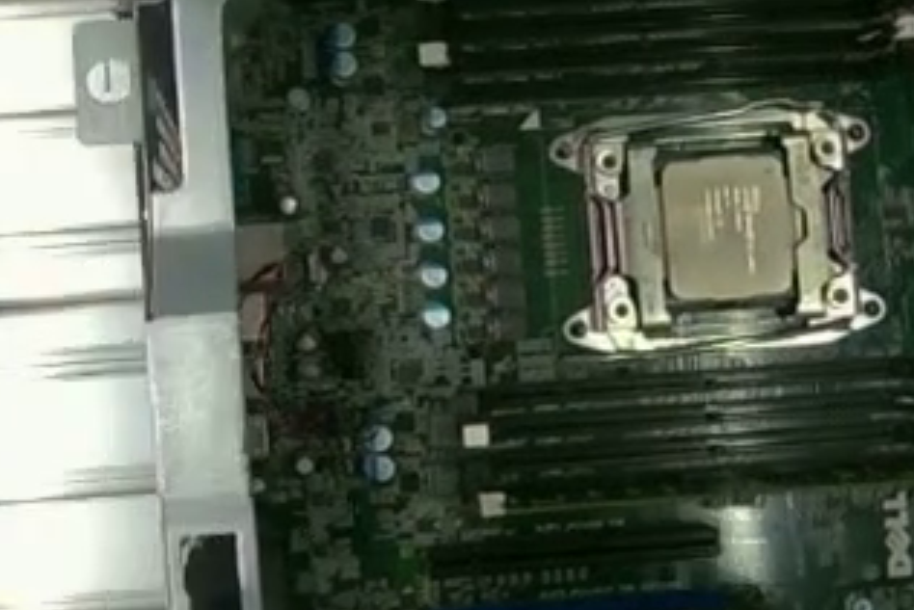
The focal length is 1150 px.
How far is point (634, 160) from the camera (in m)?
0.354
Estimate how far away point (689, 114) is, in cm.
36.0
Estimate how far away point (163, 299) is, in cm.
20.9
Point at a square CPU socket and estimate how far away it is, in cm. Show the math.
Location: (730, 221)
Edges: (722, 154), (735, 304)
Span in pixels = sqrt((735 - 722)**2 + (304 - 154)**2) = 151 px
Physical span ~ 4.7 cm
Distance from the camera = focal length * physical span / span in pixels = 1150 * 4.7 / 151 = 35.8 cm
